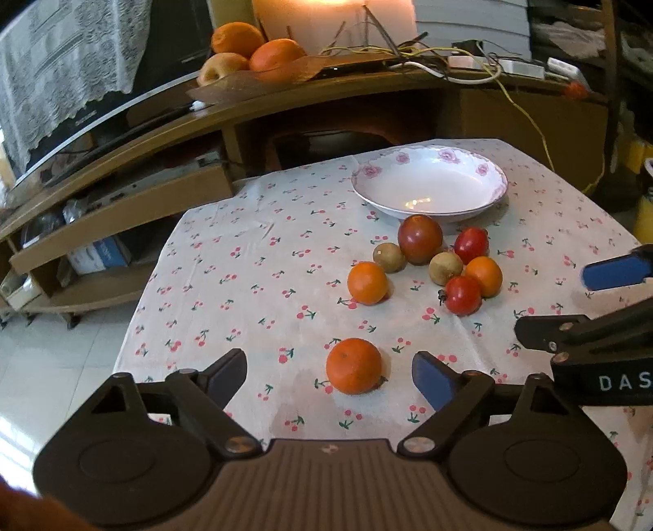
Prompt: What's the depth of the surface at (x=388, y=171) in this frame? No need to be exact.
Response: 376 millimetres

Prompt: What's the camera depth reading for the surface at (x=219, y=341)? No need to be exact.
Response: 237 millimetres

Prompt: What is the depth value of the surface at (x=286, y=297)? No need to be exact.
Response: 263 millimetres

Prompt: the camera and the surface at (x=501, y=142) more than 700 millimetres apart?
Response: no

Prompt: I want to know how far the surface at (x=88, y=217) is from the camera. No need to be exact.
Response: 434 millimetres

